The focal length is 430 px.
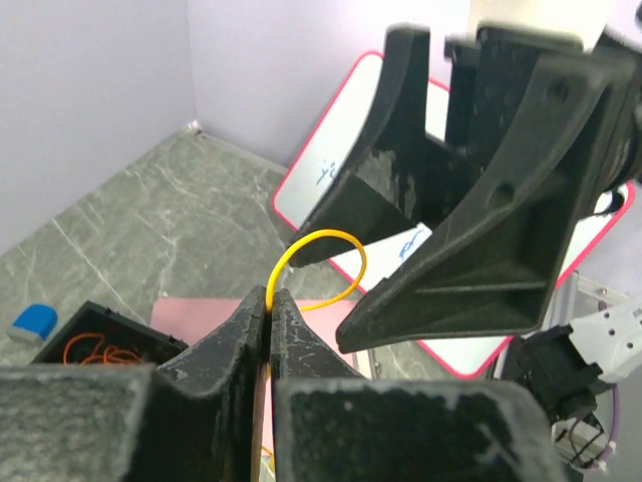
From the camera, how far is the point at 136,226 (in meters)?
0.702

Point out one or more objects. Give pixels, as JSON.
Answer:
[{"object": "yellow cable", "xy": [319, 234]}]

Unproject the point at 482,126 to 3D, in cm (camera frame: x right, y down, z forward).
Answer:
(6.6, -4.7, 18.3)

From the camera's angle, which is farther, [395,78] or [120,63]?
[120,63]

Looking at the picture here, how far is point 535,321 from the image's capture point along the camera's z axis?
173 mm

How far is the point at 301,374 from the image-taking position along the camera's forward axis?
77mm

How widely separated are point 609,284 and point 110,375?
0.879 meters

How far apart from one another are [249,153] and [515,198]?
77.8cm

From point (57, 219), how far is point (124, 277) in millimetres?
178

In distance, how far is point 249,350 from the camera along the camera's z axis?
8.9cm

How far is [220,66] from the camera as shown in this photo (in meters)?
0.824

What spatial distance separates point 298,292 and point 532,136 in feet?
1.777

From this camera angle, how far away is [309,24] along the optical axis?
2.287 ft

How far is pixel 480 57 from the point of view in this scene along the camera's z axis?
0.174m

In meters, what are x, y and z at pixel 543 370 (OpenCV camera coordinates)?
(0.243, 0.142, 0.490)

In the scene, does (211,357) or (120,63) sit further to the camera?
(120,63)

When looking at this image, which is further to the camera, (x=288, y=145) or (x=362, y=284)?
(x=288, y=145)

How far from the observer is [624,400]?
2.013ft
